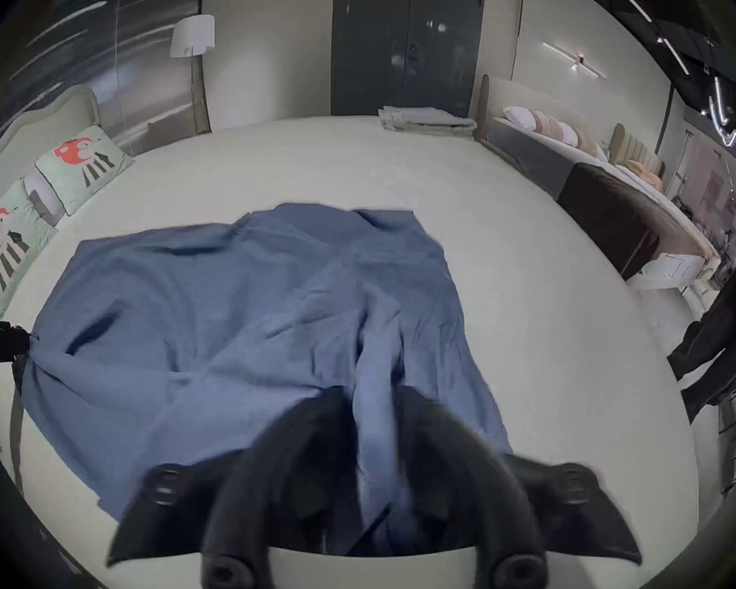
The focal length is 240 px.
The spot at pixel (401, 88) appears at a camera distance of 71.5 in.
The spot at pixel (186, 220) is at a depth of 11.0 in.
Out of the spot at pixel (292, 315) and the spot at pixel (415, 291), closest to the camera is the spot at pixel (292, 315).
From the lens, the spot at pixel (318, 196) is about 12.2 in away.
